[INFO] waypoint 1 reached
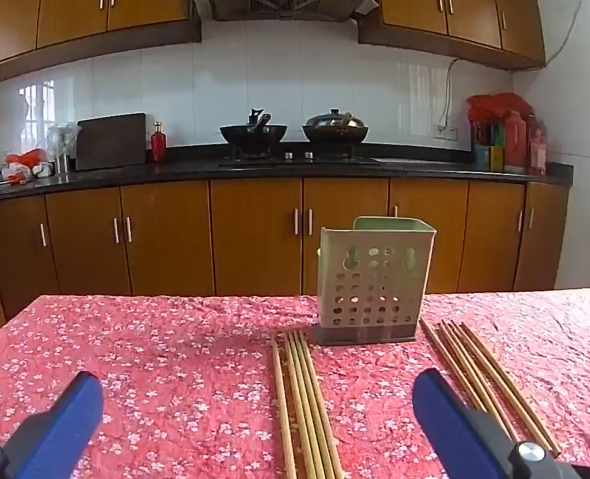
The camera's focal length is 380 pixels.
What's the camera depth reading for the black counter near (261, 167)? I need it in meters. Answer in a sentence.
The camera sees the black counter near (261, 167) at a depth of 1.51 meters.
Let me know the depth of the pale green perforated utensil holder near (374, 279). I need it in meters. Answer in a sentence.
From the viewpoint of this photo, the pale green perforated utensil holder near (374, 279) is 0.42 meters away.
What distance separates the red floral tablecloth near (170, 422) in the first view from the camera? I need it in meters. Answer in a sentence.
The red floral tablecloth near (170, 422) in the first view has a depth from the camera of 0.29 meters.
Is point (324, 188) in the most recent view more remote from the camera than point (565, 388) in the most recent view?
Yes.
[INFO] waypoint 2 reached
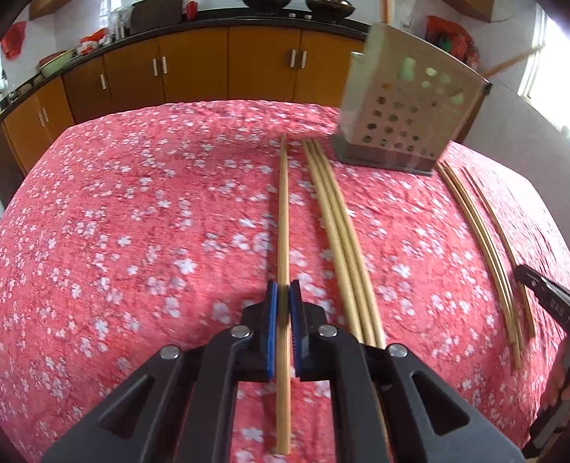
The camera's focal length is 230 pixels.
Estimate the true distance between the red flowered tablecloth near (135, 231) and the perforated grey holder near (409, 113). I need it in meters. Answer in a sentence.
The Euclidean distance from the red flowered tablecloth near (135, 231) to the perforated grey holder near (409, 113) measures 0.25 meters.
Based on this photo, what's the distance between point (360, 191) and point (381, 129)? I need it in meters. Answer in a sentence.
The real-world distance between point (360, 191) and point (381, 129) is approximately 0.06 meters.
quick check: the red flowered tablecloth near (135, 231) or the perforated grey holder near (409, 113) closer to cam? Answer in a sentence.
Between the red flowered tablecloth near (135, 231) and the perforated grey holder near (409, 113), the one closer to the camera is the red flowered tablecloth.
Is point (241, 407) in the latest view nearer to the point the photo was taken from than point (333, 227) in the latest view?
Yes.
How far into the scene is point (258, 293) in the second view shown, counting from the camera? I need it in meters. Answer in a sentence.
Relative to the camera, point (258, 293) in the second view shown sits at a depth of 0.13 meters.
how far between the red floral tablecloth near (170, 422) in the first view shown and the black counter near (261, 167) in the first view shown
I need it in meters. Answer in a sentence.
Measured point to point, the red floral tablecloth near (170, 422) in the first view shown and the black counter near (261, 167) in the first view shown are 1.31 meters apart.
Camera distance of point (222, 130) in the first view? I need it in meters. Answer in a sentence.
The z-distance from the camera to point (222, 130) in the first view is 1.67 meters.
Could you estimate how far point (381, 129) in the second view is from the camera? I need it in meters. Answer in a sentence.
By my estimate, point (381, 129) in the second view is 0.18 meters from the camera.
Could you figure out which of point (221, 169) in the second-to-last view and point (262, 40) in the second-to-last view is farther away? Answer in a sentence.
Seen from the camera, of point (221, 169) in the second-to-last view and point (262, 40) in the second-to-last view the further one is point (262, 40) in the second-to-last view.
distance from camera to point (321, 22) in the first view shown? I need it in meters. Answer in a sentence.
The camera sees point (321, 22) in the first view shown at a depth of 1.88 meters.
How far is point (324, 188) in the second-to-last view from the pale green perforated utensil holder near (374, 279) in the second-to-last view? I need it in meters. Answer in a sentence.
The vector from point (324, 188) in the second-to-last view to the pale green perforated utensil holder near (374, 279) in the second-to-last view has a length of 1.15 meters.
